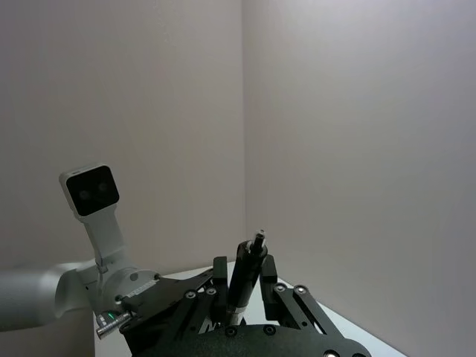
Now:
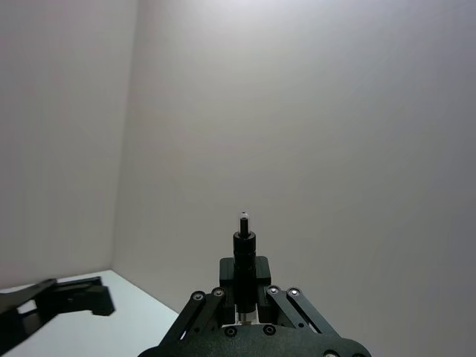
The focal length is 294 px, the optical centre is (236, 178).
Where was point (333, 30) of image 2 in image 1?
out of view
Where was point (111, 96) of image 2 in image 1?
[229, 98]
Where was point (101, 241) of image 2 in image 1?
[236, 233]
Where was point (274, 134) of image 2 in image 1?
[409, 102]
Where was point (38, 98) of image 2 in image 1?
[172, 113]
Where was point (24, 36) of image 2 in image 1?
[156, 63]
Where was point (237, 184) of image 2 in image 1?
[369, 164]
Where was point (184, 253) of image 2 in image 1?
[317, 242]
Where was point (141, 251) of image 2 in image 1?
[273, 240]
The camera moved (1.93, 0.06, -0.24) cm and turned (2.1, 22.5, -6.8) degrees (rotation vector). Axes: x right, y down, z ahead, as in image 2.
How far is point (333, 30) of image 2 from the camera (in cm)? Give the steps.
Match in image 1: out of view, so can't triangulate
Estimated depth ≈ 48.3 cm
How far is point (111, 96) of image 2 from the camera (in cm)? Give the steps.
Match in image 1: (229, 98)
Lens distortion: small
With the camera's turn undone = (229, 98) rotated by (-2.1, -22.5, 6.8) degrees = (117, 96)
Disparity in x = 117 − 111 = 6 px, too small to triangulate
Estimated depth ≈ 79.0 cm
